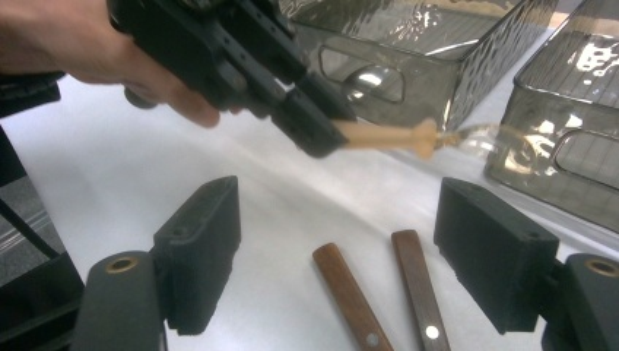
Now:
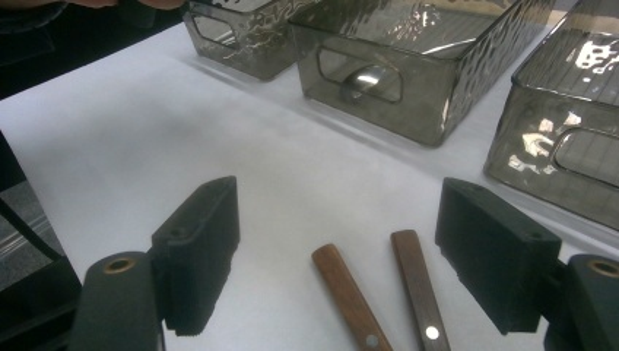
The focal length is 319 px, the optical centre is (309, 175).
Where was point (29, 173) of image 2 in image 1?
[29, 169]
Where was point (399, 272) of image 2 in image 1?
[399, 272]
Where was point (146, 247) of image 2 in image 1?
[148, 247]
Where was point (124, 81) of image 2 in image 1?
hidden
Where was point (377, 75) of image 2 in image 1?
[379, 75]
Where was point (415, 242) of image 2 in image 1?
[415, 241]
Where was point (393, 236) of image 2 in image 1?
[394, 235]
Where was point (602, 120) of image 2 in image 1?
[603, 123]
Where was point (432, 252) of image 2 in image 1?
[432, 252]
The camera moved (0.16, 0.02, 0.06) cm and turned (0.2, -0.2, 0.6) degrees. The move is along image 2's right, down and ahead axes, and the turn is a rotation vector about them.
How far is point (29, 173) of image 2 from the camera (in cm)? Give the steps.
Same point in image 1: (29, 169)
Lens distortion: small
With the camera's turn undone = (29, 169) rotated by (-0.2, 0.2, -0.6) degrees = (31, 173)
Disparity in x = 31 - 29 = 2 px, too small to triangulate
Depth ~ 30.7 cm
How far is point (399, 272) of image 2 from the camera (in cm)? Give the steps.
Same point in image 1: (399, 272)
Lens distortion: small
With the camera's turn undone = (399, 272) rotated by (-0.2, 0.2, -0.6) degrees = (401, 272)
Disparity in x = 401 - 399 = 2 px, too small to triangulate
Depth ~ 18.9 cm
